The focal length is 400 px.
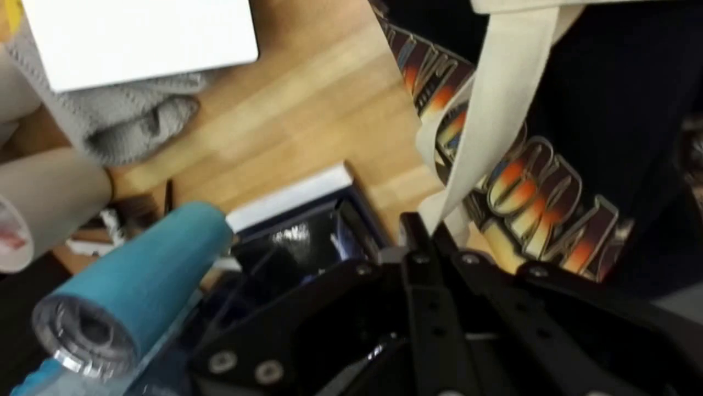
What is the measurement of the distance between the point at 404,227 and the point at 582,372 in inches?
3.50

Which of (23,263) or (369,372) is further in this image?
(23,263)

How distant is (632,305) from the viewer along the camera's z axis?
105mm

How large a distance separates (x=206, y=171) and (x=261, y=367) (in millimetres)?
381

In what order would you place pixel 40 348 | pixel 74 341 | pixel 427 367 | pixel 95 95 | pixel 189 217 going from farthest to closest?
pixel 40 348 → pixel 189 217 → pixel 95 95 → pixel 74 341 → pixel 427 367

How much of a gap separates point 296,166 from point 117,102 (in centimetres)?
17.3

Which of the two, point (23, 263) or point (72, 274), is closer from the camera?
point (23, 263)

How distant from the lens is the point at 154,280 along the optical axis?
1.135 feet

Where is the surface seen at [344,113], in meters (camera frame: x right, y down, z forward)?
(-0.007, -0.079, 0.372)

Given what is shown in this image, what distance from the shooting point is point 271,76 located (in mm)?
371

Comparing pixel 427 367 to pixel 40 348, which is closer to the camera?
pixel 427 367

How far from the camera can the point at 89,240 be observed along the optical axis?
51.7 centimetres

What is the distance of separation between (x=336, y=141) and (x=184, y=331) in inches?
9.13

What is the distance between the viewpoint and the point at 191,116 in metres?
0.407

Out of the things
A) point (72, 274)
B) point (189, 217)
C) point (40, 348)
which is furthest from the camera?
point (40, 348)

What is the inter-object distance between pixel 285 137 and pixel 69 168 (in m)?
0.228

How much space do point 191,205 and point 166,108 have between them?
4.40 inches

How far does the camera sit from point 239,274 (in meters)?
0.431

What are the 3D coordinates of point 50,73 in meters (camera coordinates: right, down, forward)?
(-0.261, -0.107, 0.348)

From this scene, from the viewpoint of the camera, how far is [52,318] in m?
0.312

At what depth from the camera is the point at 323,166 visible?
40.1cm

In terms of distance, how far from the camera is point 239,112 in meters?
0.395

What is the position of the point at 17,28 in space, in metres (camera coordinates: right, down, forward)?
(-0.295, -0.150, 0.356)
